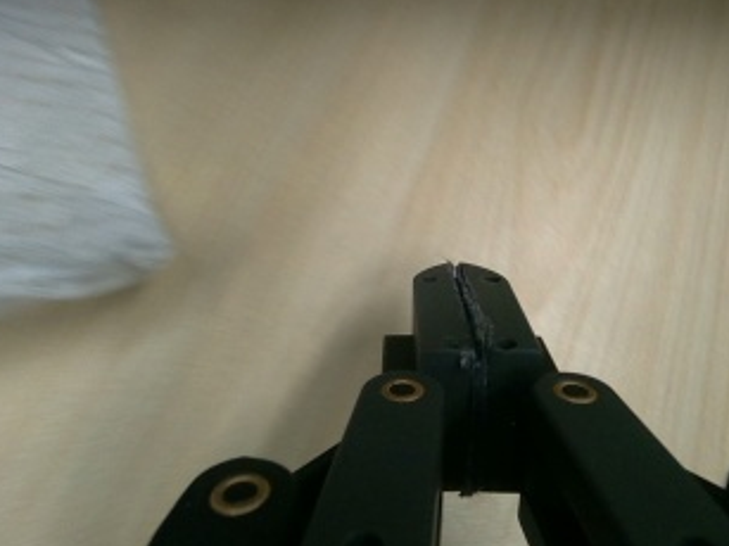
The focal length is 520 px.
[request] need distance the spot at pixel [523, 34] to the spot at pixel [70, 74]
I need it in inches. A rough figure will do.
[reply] From the spot at pixel [523, 34] to the spot at pixel [70, 74] it is 5 in.
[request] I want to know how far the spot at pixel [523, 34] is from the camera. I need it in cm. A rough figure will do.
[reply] The depth of the spot at pixel [523, 34] is 15 cm.
